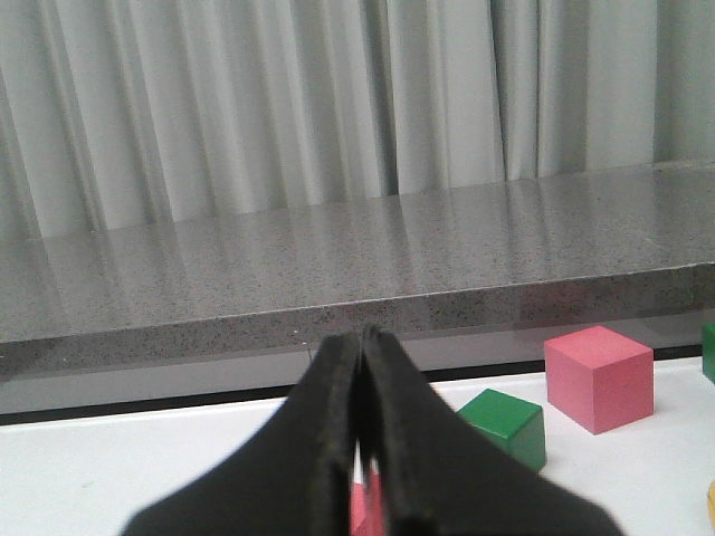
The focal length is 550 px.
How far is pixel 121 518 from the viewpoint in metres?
0.429

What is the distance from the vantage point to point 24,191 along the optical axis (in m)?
1.172

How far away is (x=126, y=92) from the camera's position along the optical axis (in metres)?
1.114

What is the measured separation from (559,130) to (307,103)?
1.594 feet

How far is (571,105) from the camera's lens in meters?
1.066

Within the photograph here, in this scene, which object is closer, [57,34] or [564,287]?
[564,287]

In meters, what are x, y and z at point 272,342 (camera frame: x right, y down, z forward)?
(-0.086, 0.097, 0.553)

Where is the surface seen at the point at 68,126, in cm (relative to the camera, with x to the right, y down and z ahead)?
(-59.4, -24.4, 114.2)

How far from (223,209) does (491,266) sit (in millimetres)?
709

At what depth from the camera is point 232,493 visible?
0.059 m

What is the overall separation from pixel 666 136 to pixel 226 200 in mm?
882

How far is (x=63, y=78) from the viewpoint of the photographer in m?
1.114

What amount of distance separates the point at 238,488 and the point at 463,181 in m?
1.067

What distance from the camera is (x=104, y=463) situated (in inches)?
19.69

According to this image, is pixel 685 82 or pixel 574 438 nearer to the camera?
pixel 574 438

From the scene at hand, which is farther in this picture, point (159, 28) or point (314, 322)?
point (159, 28)

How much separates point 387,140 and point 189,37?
1.397 ft

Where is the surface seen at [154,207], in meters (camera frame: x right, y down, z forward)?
(-0.432, -0.082, 1.175)

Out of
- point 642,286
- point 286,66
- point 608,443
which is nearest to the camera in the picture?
point 608,443

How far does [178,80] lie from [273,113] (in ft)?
0.630

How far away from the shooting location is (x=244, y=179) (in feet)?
3.584

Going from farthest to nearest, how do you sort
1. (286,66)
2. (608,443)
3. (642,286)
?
(286,66) > (642,286) > (608,443)

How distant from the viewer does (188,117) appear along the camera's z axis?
1.102 m
